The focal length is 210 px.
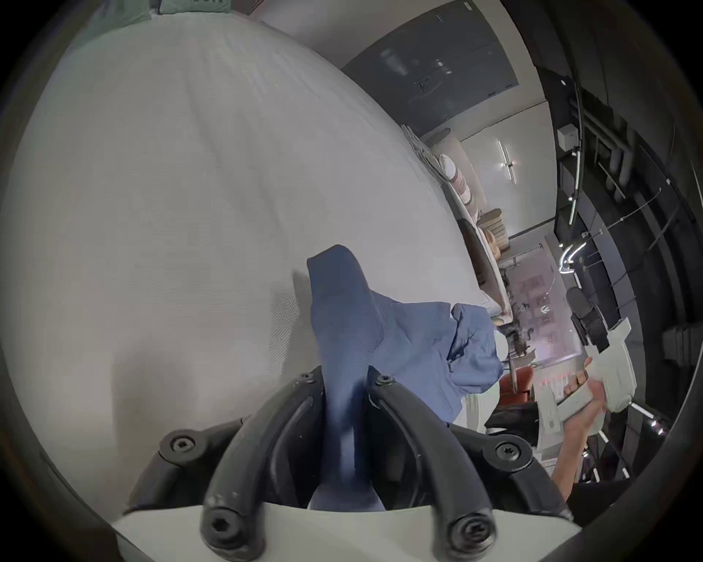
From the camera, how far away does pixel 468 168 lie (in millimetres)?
2626

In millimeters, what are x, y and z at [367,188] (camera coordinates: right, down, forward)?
(25, -145, 308)

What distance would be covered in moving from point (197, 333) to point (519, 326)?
8.581 m

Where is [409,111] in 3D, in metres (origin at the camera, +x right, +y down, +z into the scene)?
(0.748, -2.225, 2.076)

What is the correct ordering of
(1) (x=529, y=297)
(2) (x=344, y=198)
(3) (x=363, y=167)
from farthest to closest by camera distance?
1. (1) (x=529, y=297)
2. (3) (x=363, y=167)
3. (2) (x=344, y=198)

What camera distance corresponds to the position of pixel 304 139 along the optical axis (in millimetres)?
230

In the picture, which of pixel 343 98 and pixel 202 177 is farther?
pixel 343 98

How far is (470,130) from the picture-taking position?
2189 millimetres

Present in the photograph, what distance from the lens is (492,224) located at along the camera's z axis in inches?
153.32

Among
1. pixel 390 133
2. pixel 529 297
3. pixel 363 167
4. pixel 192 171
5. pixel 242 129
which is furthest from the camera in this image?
pixel 529 297

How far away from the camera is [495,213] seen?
3.675 metres

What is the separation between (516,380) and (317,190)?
340.4cm

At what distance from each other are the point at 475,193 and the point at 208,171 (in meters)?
3.991

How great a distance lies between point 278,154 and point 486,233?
16.593 ft

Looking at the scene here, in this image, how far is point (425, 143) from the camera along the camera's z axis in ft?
8.037

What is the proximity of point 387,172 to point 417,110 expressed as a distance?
8.873ft

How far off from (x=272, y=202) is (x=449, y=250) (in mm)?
567

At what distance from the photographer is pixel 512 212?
3.675 m

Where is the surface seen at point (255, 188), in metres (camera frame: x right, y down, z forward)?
(-0.082, -0.078, 0.154)

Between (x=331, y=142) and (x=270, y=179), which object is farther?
(x=331, y=142)

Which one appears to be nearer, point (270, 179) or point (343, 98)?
point (270, 179)

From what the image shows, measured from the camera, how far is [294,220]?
0.176m

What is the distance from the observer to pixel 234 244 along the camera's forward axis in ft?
0.420
